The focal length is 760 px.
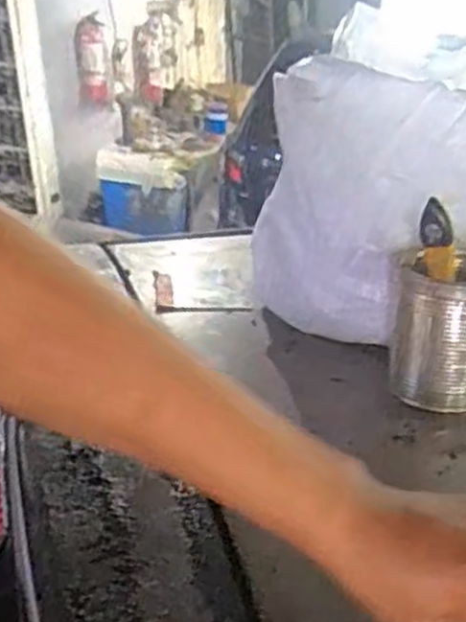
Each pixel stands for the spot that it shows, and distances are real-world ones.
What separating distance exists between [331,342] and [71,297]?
439mm

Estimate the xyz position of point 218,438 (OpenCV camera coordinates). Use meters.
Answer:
(-0.007, 0.059, 0.350)

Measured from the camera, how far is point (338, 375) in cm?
69.1

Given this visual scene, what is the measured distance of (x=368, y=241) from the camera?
680 mm

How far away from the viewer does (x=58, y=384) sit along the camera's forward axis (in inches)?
13.72

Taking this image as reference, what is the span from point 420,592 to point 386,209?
1.303ft

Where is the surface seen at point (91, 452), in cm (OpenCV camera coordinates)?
(-10.5, 10.7, 58.1)

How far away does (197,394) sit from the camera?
1.161 ft

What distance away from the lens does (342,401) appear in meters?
0.659

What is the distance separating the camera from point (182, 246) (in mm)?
1158

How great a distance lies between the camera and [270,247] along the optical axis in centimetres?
77.3

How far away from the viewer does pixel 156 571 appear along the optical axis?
1.502 feet

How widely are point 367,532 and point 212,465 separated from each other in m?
0.079

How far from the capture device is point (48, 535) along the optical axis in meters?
0.496

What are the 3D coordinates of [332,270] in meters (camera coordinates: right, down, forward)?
(0.090, -0.034, 0.700)

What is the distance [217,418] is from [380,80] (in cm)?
38.5
